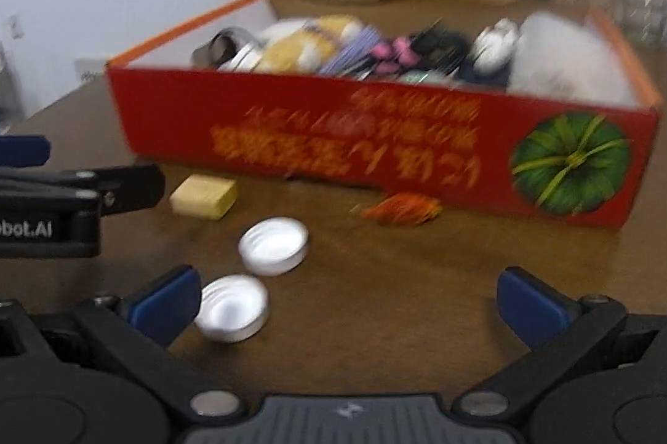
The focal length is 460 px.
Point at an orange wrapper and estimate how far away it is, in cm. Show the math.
Position in the image: (403, 208)
Opposite edges: (352, 209), (442, 209)
Apparent span = 442 - 352 = 90 px
Real span: about 4.8 cm
Distance from the camera = focal length * real span / apparent span = 460 * 4.8 / 90 = 24.5 cm
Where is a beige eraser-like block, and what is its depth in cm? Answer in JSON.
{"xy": [202, 197], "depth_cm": 24.0}
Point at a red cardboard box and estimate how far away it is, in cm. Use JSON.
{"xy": [382, 141], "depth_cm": 22.7}
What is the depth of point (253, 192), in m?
0.262
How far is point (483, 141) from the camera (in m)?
0.208
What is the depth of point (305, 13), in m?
0.443
